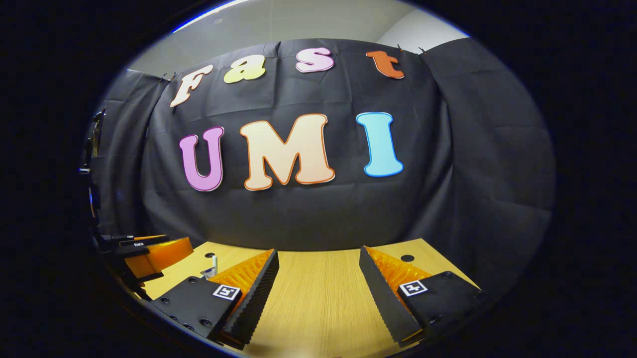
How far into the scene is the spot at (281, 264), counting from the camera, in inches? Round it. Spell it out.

Twenty-two inches

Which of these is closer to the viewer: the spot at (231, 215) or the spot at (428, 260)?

The spot at (428, 260)

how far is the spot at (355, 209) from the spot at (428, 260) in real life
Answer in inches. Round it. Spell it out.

Sixteen inches

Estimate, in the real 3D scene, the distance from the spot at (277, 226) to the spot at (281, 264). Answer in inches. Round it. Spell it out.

Seven inches

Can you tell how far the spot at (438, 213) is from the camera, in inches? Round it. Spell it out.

Twenty-four inches

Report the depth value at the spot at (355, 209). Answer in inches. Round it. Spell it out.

Twenty-five inches

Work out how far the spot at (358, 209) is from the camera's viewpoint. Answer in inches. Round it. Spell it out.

Twenty-five inches

